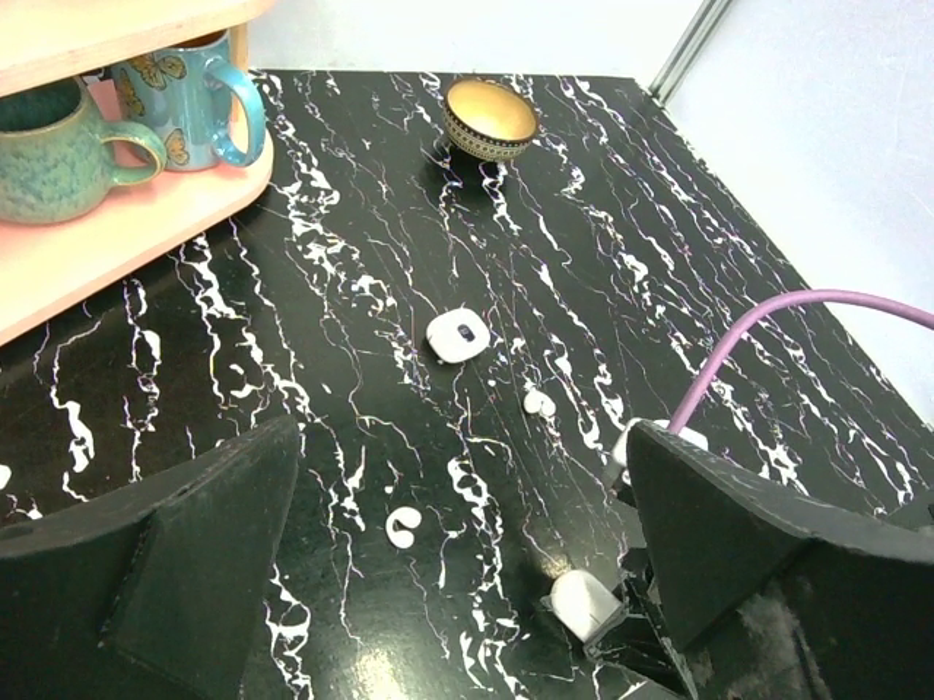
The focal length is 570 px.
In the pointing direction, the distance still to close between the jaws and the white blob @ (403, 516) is 97 millimeters.
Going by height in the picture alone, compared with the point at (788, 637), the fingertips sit higher.
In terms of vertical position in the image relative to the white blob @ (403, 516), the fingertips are further up.
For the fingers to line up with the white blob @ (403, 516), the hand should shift 46 millimeters to the left.
